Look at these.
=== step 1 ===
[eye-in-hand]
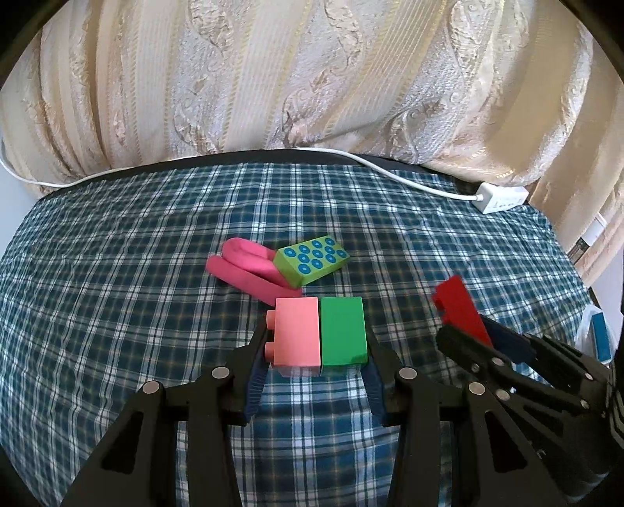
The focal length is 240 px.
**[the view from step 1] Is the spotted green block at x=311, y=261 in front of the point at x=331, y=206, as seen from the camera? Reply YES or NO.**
YES

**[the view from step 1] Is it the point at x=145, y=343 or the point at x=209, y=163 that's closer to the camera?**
the point at x=145, y=343

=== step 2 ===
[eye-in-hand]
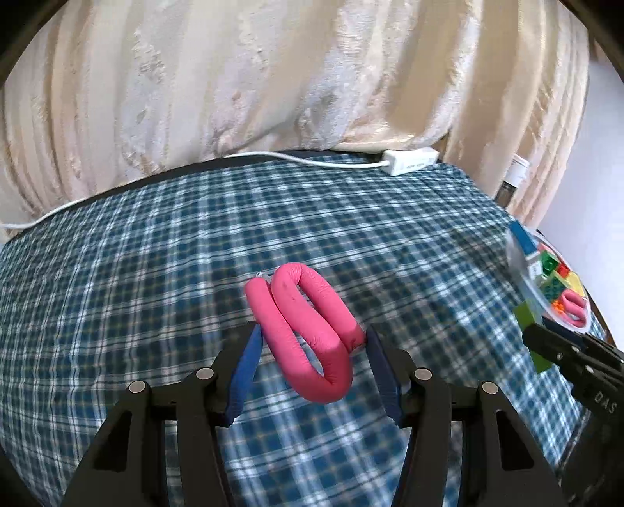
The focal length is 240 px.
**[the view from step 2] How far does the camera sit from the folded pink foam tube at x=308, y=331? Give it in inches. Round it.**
4 in

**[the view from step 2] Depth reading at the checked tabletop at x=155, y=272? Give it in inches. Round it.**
8 in

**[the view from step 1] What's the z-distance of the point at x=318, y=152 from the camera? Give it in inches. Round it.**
14 in

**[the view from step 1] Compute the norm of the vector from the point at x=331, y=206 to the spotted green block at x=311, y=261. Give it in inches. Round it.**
4 in

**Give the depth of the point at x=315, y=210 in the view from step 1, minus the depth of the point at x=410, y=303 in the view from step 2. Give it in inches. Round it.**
2 in

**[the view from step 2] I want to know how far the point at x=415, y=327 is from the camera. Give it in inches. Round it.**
8 in

